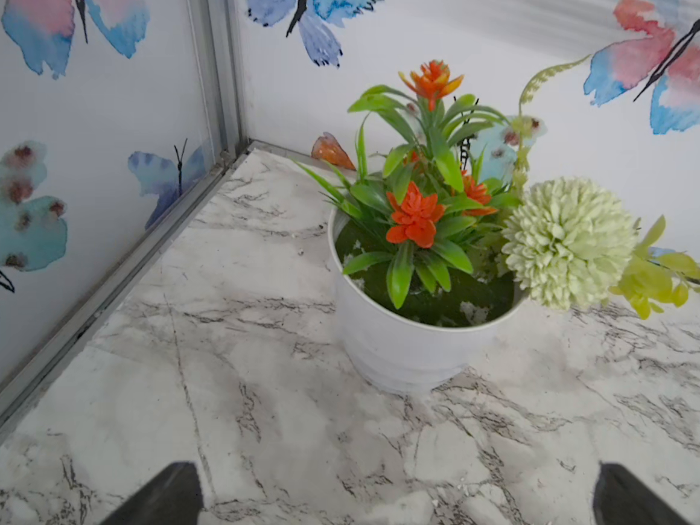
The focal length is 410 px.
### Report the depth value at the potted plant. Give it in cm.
20.6 cm

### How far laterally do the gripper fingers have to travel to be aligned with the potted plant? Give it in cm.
right by 3.1 cm

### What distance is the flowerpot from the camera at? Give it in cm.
23.0 cm

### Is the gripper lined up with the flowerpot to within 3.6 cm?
no

